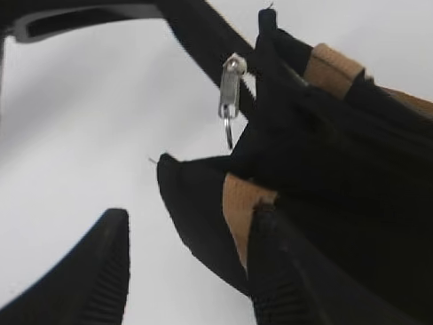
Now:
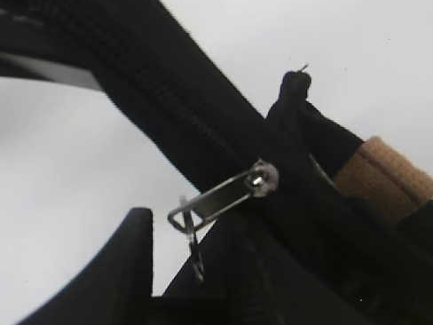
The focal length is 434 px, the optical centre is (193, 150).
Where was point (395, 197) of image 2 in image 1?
[338, 79]
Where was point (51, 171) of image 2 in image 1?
[111, 127]
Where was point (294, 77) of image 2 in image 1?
[264, 13]
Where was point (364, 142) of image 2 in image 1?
[313, 48]
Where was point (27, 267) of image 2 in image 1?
[108, 199]
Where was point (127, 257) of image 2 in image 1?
on the gripper
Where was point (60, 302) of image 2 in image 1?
on the gripper
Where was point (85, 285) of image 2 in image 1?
on the gripper
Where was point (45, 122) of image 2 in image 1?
[99, 90]
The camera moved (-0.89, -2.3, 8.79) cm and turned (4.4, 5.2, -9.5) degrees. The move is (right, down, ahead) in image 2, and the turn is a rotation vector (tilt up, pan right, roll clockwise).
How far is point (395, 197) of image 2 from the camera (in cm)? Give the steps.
Same point in image 1: (338, 79)
Lens distortion: small
With the camera's turn undone = (338, 79) rotated by (-4.4, -5.2, 9.5) degrees = (301, 135)
Parallax in x = 301 - 395 = -94 px
Pixels from centre = 301 - 193 = 108 px
Depth = (focal length * move right - pixels from centre * move ahead) / parallax = (434 * (-0.89) - 108 * 8.79) / (-94) = (-386.26 - 949.32) / (-94) = -1335.58 / (-94) = 14.2 cm
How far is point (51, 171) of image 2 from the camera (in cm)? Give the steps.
Same point in image 1: (111, 127)
Lens distortion: small
With the camera's turn undone = (111, 127) rotated by (-4.4, -5.2, 9.5) degrees = (72, 143)
Parallax in y = 143 - 171 = -28 px
Pixels from centre = 143 - 150 = -7 px
Depth = (focal length * move down - pixels from centre * move ahead) / parallax = (434 * (-2.3) - (-7) * 8.79) / (-28) = (-998.2 - (-61.53)) / (-28) = -936.67 / (-28) = 33.5 cm
